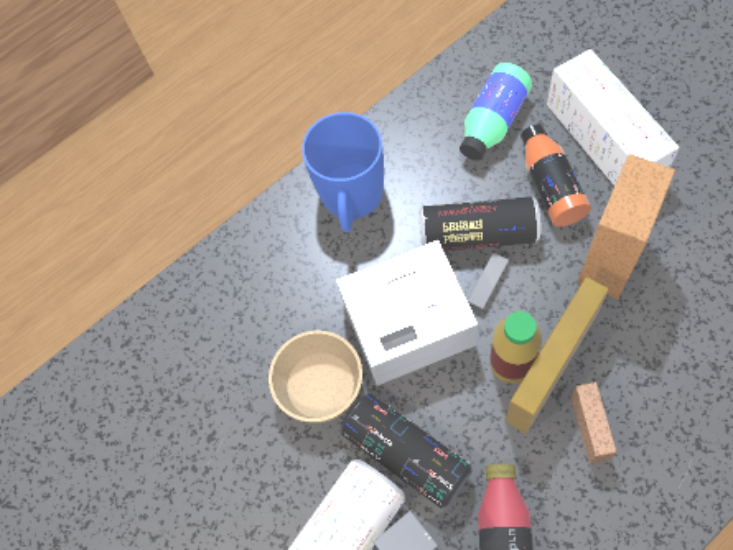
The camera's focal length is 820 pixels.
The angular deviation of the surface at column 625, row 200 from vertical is 90°.
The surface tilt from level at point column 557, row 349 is 1°.
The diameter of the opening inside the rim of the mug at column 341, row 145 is 3.3 inches.
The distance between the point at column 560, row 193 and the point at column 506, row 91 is 5.8 inches.
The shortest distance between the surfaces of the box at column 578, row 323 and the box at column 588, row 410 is 0.8 inches.
